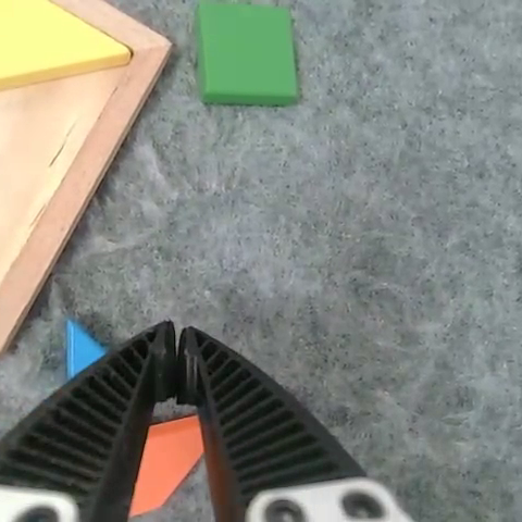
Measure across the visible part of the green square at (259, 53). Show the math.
Actual size ≈ 3.7 cm
Opposite edges: (196, 53), (295, 53)
Apparent size = 295 - 196 = 99 px
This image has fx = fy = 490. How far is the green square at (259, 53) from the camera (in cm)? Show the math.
Depth = focal length × actual size / apparent size = 490 × 3.7 / 99 = 18.3 cm
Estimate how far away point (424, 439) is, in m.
0.184
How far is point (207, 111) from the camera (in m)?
0.183
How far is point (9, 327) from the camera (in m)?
0.153
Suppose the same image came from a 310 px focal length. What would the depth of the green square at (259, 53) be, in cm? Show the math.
Depth = focal length × actual size / apparent size = 310 × 3.7 / 99 = 11.6 cm
